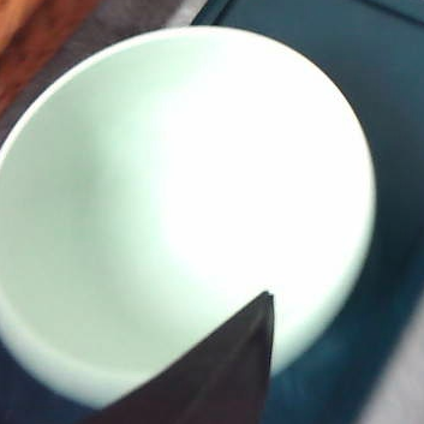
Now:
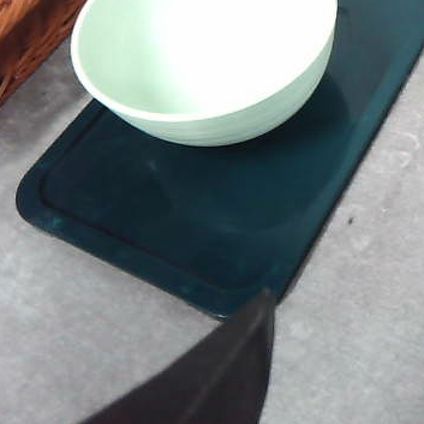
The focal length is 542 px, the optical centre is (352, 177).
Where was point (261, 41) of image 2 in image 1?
[259, 180]
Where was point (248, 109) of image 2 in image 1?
hidden
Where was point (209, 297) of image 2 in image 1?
out of view
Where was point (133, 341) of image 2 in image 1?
out of view
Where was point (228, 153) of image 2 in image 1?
hidden
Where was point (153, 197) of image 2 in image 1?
hidden
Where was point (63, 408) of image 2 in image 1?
out of view
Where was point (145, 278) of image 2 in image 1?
out of view
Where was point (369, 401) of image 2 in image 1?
out of view
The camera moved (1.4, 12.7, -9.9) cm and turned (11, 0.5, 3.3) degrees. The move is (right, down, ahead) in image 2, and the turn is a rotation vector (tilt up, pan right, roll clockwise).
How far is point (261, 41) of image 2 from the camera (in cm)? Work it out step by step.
In image 1: (259, 180)
Lens distortion: small
Without the rotation = (259, 180) rotated by (-11, -0.5, -3.3) degrees = (256, 291)
Parallax in y = 291 - 41 = 250 px
Pixels from centre = 291 - 177 = 114 px
Depth = (focal length × move down - pixels from centre × move ahead) / parallax = (542 × 12.7 - 114 × (-9.9)) / 250 = (6883.4 - (-1128.6)) / 250 = 8012 / 250 = 32.0 cm
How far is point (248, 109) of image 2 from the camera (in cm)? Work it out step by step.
In image 1: hidden, so can't triangulate
Estimated depth ≈ 24.8 cm
